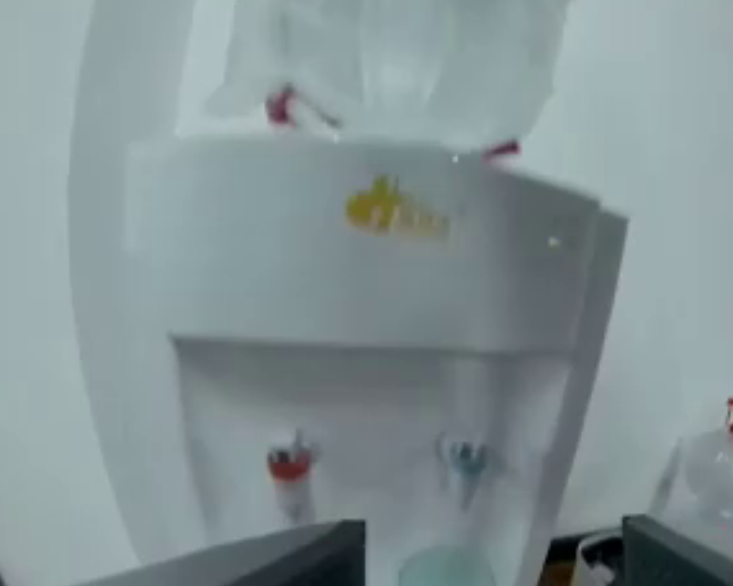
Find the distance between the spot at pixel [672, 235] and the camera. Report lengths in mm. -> 640 mm, roughly.
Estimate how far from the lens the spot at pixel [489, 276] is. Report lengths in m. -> Maybe 0.211 m.
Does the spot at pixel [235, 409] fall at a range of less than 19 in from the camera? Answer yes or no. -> Yes.
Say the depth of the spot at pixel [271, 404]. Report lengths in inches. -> It's roughly 9.5 in from the lens.
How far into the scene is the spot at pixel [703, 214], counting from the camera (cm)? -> 63.4 cm or so.
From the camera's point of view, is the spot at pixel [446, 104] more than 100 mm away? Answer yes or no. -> Yes.
